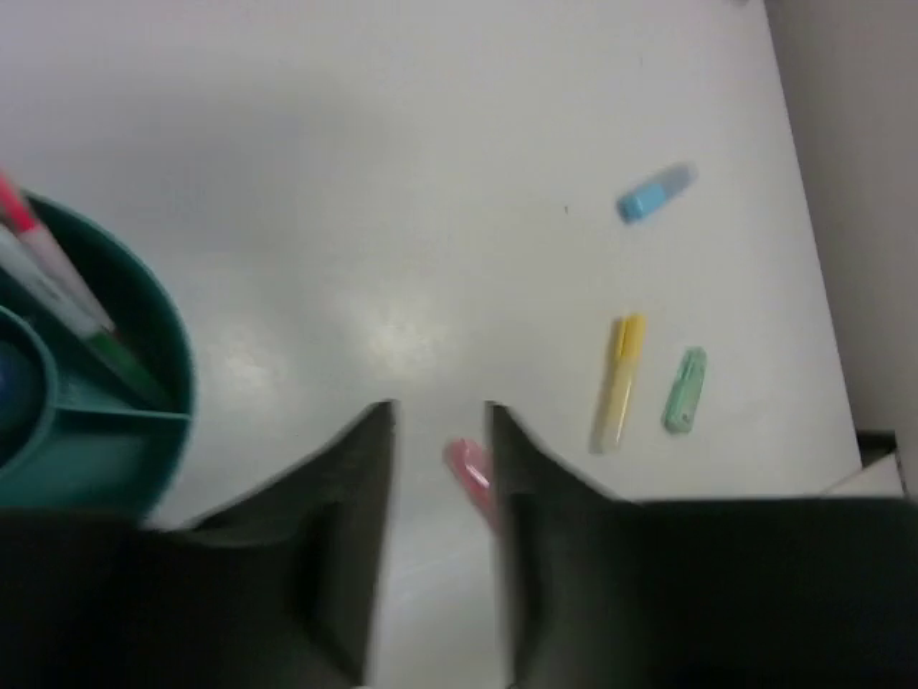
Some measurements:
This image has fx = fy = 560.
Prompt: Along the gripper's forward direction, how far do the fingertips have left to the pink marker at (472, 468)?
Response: Around 99 millimeters

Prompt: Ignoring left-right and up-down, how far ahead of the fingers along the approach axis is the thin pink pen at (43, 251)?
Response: Around 72 millimeters

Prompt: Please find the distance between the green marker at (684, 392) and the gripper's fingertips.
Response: Around 415 millimeters

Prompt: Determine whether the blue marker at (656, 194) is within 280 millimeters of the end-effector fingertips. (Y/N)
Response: N

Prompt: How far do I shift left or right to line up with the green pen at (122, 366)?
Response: Left: 131 millimeters

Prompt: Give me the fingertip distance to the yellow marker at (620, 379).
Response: Around 346 millimeters

